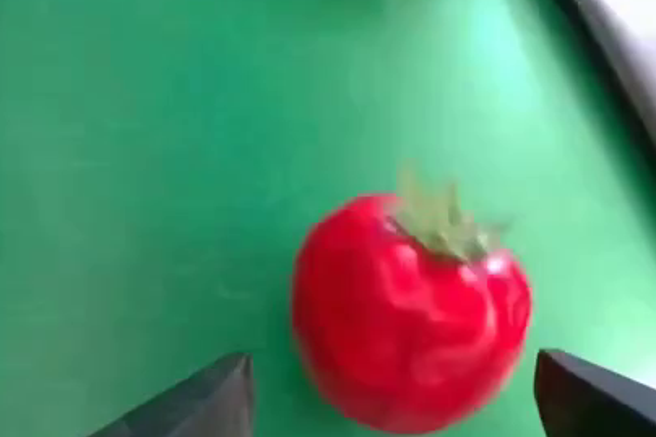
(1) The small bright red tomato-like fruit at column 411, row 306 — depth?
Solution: 123 millimeters or so.
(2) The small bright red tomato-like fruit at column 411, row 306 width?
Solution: It measures about 60 millimeters.
